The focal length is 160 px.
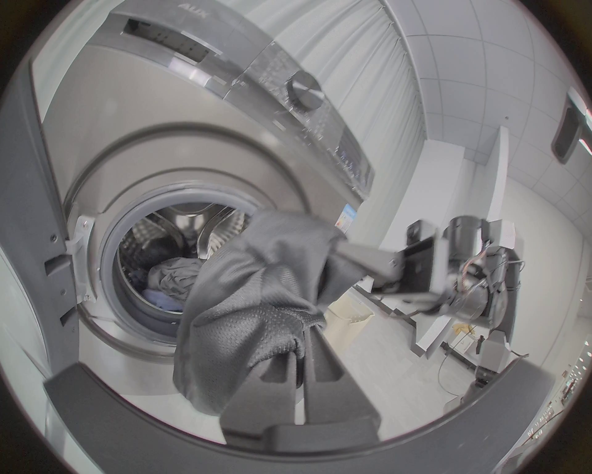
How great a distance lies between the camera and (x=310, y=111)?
0.20m

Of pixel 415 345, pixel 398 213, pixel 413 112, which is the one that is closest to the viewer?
pixel 415 345

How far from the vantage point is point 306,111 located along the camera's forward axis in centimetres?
19.6

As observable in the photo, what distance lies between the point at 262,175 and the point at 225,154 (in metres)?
0.06

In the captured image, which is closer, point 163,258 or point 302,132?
point 302,132

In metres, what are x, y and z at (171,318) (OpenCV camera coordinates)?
(-0.279, 0.184, 0.276)

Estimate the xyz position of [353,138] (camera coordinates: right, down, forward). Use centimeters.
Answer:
(12.2, -20.7, 29.4)

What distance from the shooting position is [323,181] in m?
0.29

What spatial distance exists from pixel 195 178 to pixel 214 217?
330 mm

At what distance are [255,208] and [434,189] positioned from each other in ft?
9.43

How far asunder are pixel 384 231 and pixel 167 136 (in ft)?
8.40

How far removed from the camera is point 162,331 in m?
0.23

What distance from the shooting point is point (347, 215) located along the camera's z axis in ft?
1.27

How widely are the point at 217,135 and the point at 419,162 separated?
3.16 m

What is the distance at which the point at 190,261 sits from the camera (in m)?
0.40

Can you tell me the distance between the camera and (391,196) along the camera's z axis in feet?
6.10

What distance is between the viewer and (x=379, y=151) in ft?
4.26

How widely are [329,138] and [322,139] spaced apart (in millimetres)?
20

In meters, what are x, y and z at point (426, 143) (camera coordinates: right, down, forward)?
(2.323, -1.654, 2.079)

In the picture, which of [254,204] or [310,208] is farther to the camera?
[310,208]

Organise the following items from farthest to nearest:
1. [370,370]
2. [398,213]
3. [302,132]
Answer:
[398,213]
[370,370]
[302,132]

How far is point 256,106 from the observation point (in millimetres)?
163

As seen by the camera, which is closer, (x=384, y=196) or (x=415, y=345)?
(x=415, y=345)
